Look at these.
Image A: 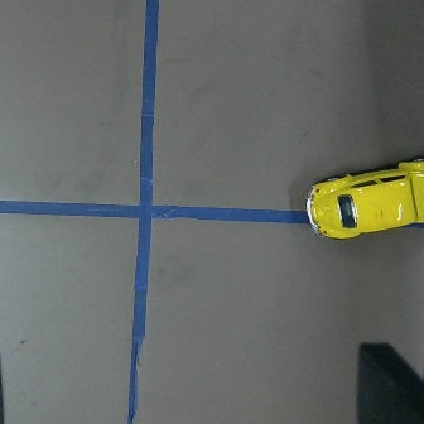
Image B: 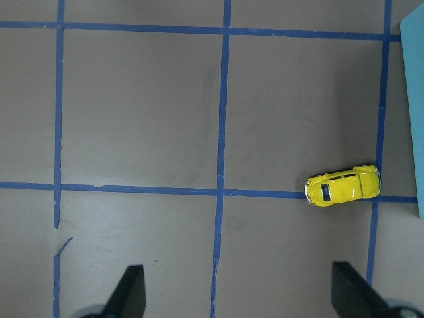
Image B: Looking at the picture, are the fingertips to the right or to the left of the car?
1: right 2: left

2

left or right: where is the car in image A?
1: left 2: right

2

